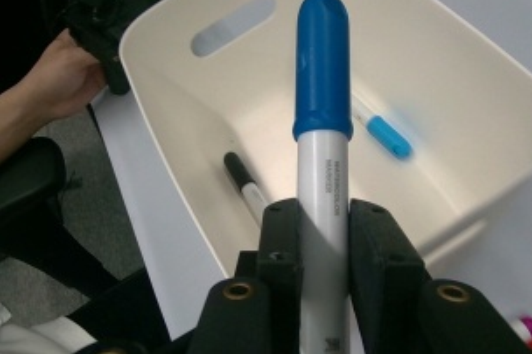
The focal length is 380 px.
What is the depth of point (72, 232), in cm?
127.8
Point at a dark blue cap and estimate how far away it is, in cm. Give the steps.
Location: (322, 51)
Endpoints: (296, 65), (349, 65)
Apparent size = 349 - 296 = 53 px
True size ≈ 1.6 cm
Distance = focal length · true size / apparent size = 380 · 1.6 / 53 = 11.5 cm
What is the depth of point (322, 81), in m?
0.108
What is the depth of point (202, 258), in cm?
35.5
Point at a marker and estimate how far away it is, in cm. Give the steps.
Location: (322, 125)
Endpoints: (300, 201), (347, 201)
Apparent size = 347 - 300 = 47 px
True size ≈ 1.2 cm
Distance = focal length · true size / apparent size = 380 · 1.2 / 47 = 9.7 cm
